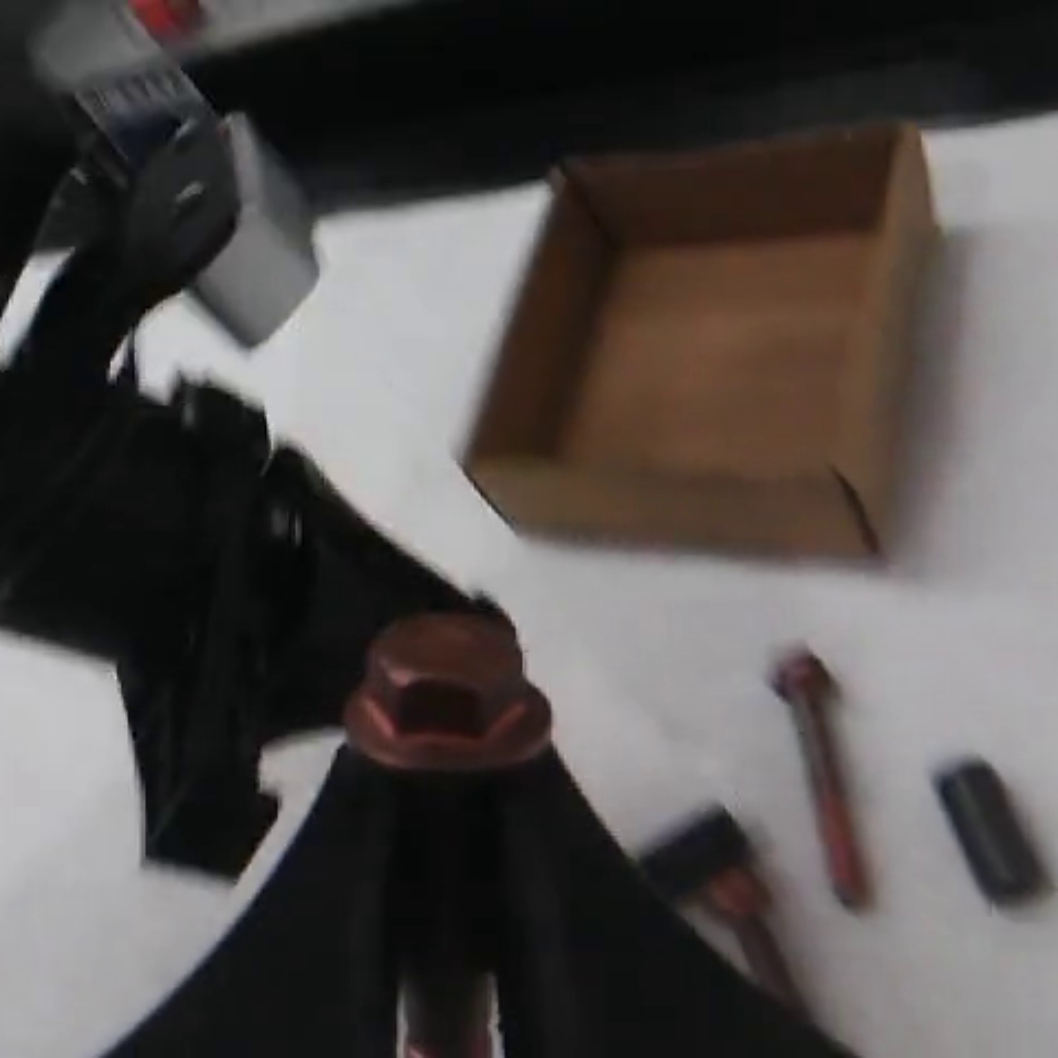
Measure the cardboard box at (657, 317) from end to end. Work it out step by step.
Real size ≈ 15.6 cm
Edges: (519, 296), (907, 357)
Size in the image = √((907 − 519)² + (357 − 296)²) = 393 px
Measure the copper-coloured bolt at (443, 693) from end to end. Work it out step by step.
Real size ≈ 1.7 cm
Edges: (355, 693), (538, 693)
Size in the image = 538 − 355 = 183 px
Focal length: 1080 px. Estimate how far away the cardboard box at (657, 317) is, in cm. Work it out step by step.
Depth = focal length × real size / size in the image = 1080 × 15.6 / 393 = 42.9 cm
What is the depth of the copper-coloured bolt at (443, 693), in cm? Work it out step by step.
Depth = focal length × real size / size in the image = 1080 × 1.7 / 183 = 10.0 cm
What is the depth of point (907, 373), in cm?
38.6
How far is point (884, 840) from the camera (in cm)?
31.3
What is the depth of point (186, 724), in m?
0.235
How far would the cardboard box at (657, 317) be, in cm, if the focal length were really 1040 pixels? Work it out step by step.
Depth = focal length × real size / size in the image = 1040 × 15.6 / 393 = 41.3 cm
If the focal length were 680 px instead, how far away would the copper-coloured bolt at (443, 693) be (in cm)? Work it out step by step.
Depth = focal length × real size / size in the image = 680 × 1.7 / 183 = 6.3 cm
